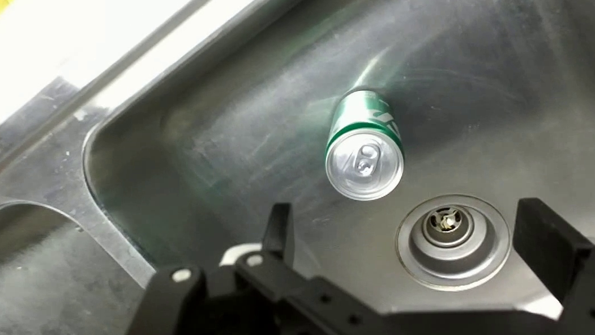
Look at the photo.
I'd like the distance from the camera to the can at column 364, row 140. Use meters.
0.270 m
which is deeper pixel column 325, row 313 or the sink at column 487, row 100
the sink at column 487, row 100
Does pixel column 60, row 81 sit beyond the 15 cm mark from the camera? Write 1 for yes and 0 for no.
1
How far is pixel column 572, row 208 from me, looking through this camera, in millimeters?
372 mm
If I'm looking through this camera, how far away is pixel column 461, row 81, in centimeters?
35.1 cm
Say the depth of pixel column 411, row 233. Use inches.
16.3 in
